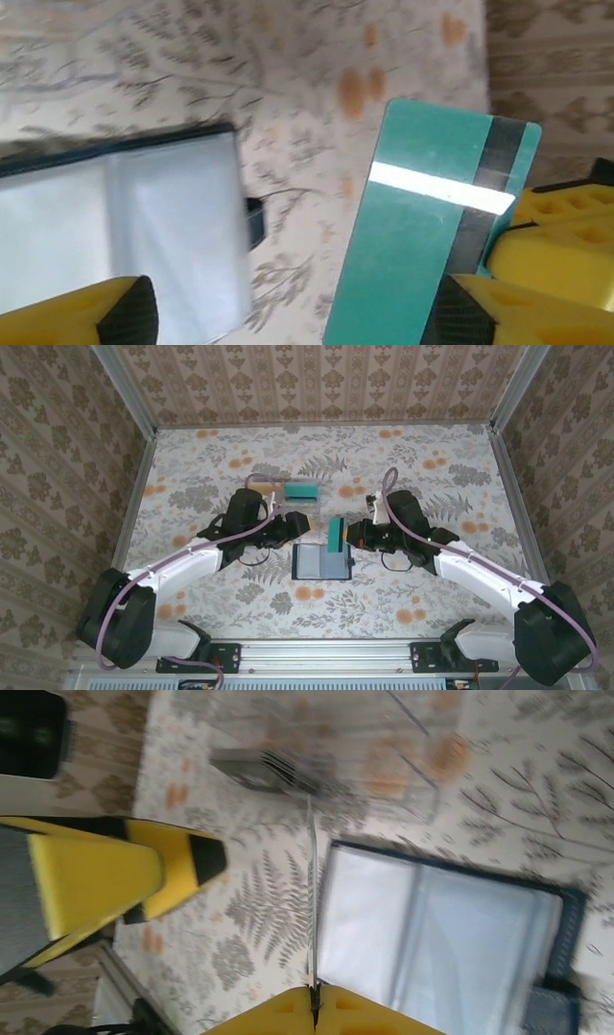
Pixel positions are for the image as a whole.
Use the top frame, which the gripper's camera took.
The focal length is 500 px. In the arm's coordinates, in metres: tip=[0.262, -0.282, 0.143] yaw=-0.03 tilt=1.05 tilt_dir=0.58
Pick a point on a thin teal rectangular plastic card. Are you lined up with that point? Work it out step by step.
Thin teal rectangular plastic card: pixel (411, 243)
Spot straight below the gripper: (5, 240)
Error right in the picture: about 0.072 m
Error up in the picture: about -0.002 m
Picture right, in the arm's axes = (cos(yaw), sin(yaw)) = (cos(-0.03), sin(-0.03)) = (1.000, -0.030)
Picture up, in the arm's axes = (-sin(yaw), cos(yaw)) = (0.030, 1.000)
Move = error right * picture right + error up * picture up = 0.072 * (1.000, -0.030) + (-0.002) * (0.030, 1.000) = (0.072, -0.004) m
Target = tip + move = (0.262, -0.282) + (0.072, -0.004) = (0.334, -0.286) m
Length of the move = sqrt(0.072^2 + (-0.004)^2) = 0.072 m
Lined up (within 0.02 m)? 0.072 >= 0.02, so no
